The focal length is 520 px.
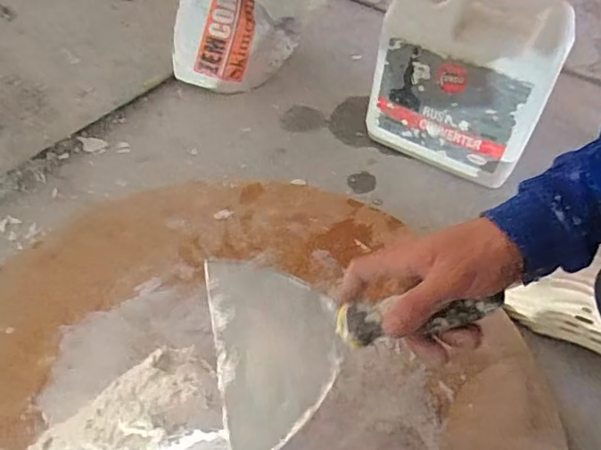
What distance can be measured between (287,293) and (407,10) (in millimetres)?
397

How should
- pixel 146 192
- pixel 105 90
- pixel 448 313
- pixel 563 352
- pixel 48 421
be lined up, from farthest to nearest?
pixel 105 90, pixel 146 192, pixel 563 352, pixel 48 421, pixel 448 313

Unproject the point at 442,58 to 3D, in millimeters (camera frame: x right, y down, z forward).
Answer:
(164, -193, 612)

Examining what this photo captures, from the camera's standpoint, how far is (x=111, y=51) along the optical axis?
2.860 feet

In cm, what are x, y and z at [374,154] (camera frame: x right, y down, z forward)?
(10.4, -9.9, 74.0)

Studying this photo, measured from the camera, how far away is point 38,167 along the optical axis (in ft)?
2.249

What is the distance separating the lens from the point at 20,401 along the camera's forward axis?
0.469 meters

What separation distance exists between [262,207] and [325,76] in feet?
1.064

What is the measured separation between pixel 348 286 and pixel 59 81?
64.3 cm

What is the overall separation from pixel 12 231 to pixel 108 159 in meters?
0.155

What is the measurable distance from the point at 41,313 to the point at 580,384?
54.5cm

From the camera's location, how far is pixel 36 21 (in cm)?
91.1

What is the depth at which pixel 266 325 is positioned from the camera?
1.219 ft

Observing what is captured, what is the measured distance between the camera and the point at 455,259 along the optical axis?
32.5 centimetres

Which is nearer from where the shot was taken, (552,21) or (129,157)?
(552,21)

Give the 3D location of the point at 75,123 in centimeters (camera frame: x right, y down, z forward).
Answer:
(-31.4, -14.1, 73.4)

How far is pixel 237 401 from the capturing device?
350 mm

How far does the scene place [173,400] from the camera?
0.401 m

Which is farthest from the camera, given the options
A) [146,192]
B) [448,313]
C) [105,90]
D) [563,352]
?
[105,90]

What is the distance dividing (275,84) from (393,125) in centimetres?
22.3

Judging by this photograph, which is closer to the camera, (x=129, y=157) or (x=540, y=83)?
(x=540, y=83)

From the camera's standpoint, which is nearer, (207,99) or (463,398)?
(463,398)

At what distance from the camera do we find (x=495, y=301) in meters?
0.340
